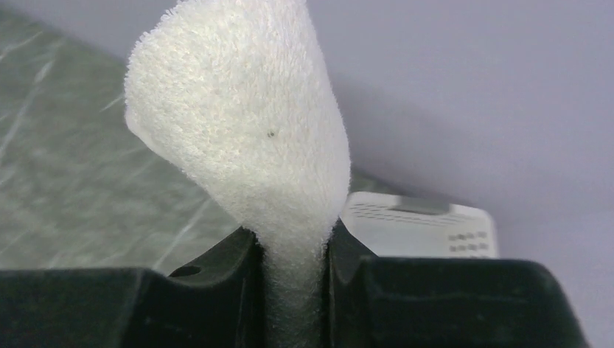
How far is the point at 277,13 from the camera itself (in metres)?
0.089

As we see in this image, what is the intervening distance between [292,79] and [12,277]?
72 mm

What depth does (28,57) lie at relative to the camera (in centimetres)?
33.0

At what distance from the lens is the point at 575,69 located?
0.705ft

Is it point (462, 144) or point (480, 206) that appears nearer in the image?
point (462, 144)

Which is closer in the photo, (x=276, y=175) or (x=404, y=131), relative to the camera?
(x=276, y=175)

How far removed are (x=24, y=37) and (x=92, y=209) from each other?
196mm

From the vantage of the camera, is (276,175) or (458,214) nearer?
(276,175)

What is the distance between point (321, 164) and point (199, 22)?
5.2 cm

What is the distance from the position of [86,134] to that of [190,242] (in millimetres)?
154

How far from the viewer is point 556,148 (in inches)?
11.39

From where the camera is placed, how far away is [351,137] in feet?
1.226

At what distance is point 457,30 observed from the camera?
216mm

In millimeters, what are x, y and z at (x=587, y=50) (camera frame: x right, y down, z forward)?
(181, -80, 201)

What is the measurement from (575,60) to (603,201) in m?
0.221

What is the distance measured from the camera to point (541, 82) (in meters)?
0.232

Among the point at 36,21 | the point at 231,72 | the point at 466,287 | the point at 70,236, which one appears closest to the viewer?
the point at 466,287

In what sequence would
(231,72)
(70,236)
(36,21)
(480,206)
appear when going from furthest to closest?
(480,206)
(36,21)
(70,236)
(231,72)

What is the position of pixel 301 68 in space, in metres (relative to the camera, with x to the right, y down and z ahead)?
(-0.002, -0.030, 0.091)

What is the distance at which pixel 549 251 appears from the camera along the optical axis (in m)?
0.395

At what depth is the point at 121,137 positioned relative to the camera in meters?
0.342

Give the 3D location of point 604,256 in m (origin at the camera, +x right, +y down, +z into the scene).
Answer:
(0.326, 0.091, 0.341)

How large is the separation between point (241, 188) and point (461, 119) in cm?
26.3
